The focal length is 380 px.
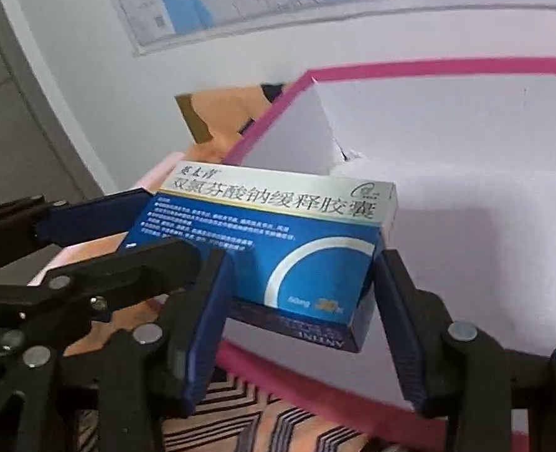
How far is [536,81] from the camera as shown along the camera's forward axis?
214 millimetres

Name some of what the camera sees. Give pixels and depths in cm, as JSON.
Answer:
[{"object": "pink carton", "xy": [478, 64], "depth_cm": 23.4}]

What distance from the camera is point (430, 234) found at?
28.1 cm

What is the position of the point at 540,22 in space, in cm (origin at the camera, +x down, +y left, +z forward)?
(-16.0, -22.0, 23.0)

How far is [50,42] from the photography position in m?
0.943

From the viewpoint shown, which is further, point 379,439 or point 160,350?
point 379,439

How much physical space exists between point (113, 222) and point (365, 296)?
12.0 centimetres

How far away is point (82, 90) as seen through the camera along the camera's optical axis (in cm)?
99.6

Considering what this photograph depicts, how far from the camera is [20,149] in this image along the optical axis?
112.1 cm

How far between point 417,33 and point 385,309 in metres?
0.313

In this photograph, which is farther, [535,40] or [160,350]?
[535,40]

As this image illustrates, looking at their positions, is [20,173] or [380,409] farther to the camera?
[20,173]

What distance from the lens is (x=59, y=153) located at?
1.244 meters

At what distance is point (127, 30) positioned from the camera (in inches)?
24.61

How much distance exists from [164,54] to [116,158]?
26.63 inches

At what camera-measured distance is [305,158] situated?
34.0cm

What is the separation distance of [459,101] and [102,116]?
3.367ft

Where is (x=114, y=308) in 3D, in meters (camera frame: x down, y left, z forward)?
(0.027, 0.051, 0.110)
